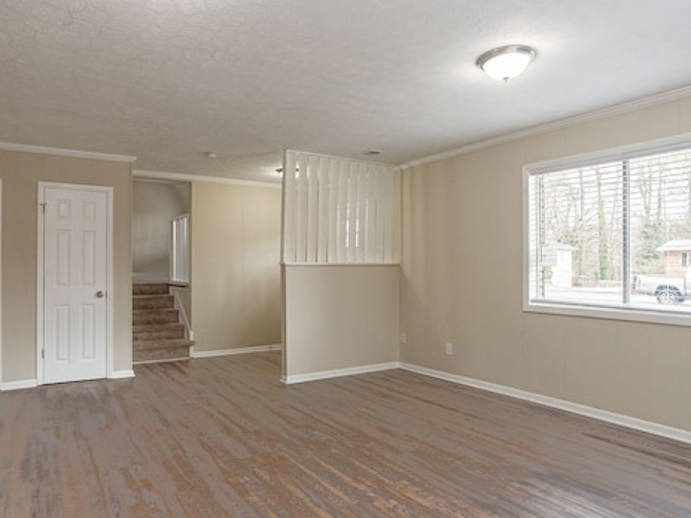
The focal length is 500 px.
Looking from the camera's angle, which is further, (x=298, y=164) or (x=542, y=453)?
(x=298, y=164)

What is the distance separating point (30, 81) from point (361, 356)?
4372 millimetres

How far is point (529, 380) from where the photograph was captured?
489 cm

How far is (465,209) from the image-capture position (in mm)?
5565

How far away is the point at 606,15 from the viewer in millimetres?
2692

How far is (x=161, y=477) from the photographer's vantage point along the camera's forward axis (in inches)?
115

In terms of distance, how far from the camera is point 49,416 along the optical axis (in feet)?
13.3

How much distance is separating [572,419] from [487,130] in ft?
8.76

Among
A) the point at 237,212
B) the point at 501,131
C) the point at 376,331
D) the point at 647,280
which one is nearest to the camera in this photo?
the point at 647,280

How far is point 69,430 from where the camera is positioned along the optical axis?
12.1 feet

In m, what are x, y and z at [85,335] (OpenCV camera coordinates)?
(-2.90, 0.85, 5.33)

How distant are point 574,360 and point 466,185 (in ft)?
6.84

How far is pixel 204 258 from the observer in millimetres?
7005

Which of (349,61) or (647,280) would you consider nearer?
(349,61)

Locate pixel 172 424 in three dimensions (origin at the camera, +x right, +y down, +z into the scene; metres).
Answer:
(-1.40, 1.34, 3.91)

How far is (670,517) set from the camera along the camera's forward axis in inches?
105

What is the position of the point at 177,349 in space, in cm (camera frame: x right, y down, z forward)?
(-230, 123, 665)

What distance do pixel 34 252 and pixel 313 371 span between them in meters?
3.28

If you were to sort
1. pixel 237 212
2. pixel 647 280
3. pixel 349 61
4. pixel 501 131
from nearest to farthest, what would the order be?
pixel 349 61 < pixel 647 280 < pixel 501 131 < pixel 237 212

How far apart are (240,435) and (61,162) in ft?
12.0

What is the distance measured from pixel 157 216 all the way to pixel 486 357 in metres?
7.10

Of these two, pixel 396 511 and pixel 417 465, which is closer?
pixel 396 511

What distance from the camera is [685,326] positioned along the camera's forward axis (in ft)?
12.7
